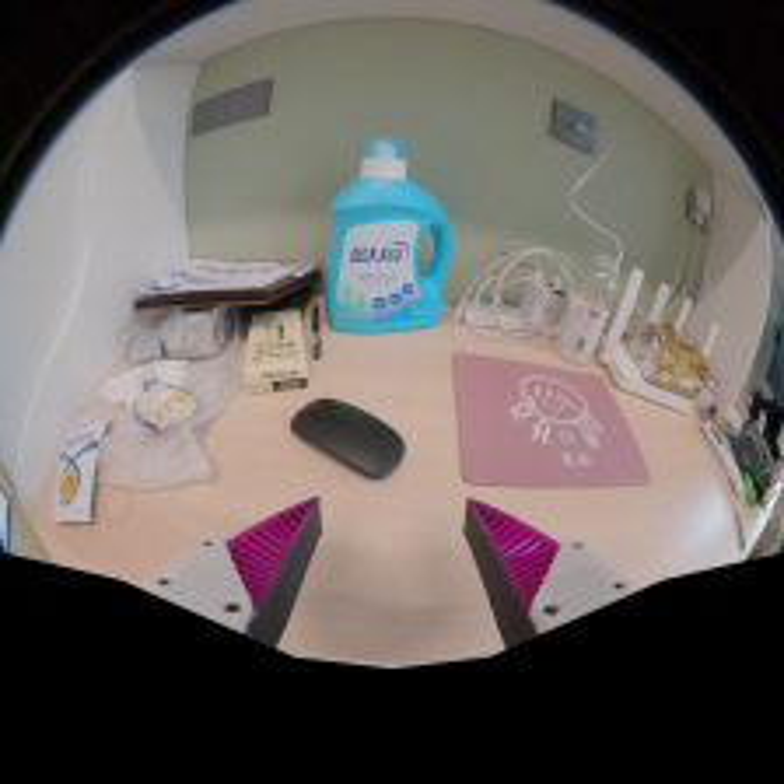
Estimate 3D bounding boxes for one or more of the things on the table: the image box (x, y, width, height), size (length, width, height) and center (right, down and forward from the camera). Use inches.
black computer mouse: [290, 399, 116, 81], [4.1, 2.1, 0.7], [-1.6, 1.6, 11.0] in

